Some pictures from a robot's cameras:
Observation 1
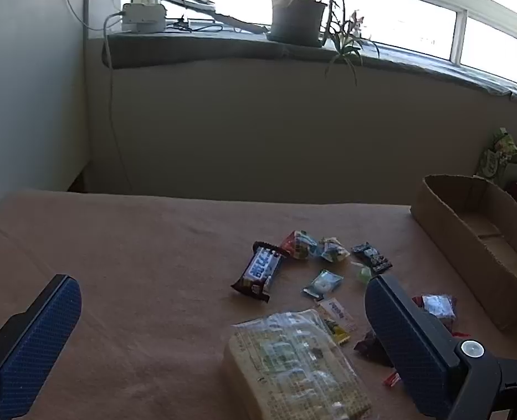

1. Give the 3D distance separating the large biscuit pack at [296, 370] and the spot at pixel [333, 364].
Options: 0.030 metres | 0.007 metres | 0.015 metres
0.030 metres
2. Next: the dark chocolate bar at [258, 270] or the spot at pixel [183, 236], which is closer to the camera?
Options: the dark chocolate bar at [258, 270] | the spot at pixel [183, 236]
the dark chocolate bar at [258, 270]
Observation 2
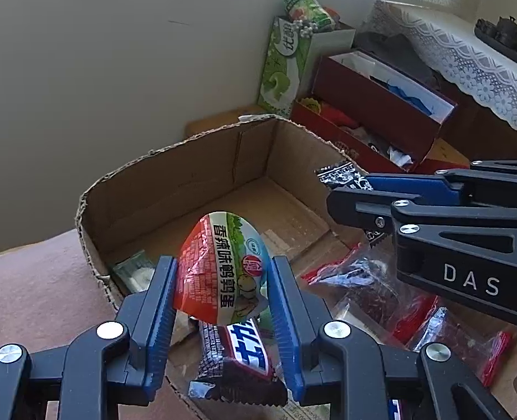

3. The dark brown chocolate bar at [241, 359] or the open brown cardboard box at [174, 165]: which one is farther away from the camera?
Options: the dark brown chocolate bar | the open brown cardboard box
the open brown cardboard box
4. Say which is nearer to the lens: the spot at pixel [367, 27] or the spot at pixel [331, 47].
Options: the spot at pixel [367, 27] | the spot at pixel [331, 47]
the spot at pixel [331, 47]
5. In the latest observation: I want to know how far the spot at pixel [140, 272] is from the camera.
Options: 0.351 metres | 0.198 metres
0.198 metres
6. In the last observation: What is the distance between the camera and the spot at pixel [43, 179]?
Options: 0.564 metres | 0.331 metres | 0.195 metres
0.564 metres
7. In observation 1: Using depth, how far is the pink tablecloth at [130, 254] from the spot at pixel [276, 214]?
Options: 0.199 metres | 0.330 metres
0.199 metres
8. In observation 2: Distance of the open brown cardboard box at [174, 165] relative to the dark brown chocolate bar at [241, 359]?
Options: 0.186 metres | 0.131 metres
0.131 metres
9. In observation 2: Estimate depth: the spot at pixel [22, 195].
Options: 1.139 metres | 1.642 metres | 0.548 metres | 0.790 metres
0.548 metres
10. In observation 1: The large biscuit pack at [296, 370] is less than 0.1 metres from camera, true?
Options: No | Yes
No
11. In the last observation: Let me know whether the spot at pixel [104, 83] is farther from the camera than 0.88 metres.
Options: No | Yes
No
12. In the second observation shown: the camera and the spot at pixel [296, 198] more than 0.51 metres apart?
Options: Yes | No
No
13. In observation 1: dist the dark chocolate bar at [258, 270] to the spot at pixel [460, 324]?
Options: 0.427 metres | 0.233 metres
0.233 metres
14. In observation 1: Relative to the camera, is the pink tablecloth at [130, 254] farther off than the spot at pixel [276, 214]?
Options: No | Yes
No
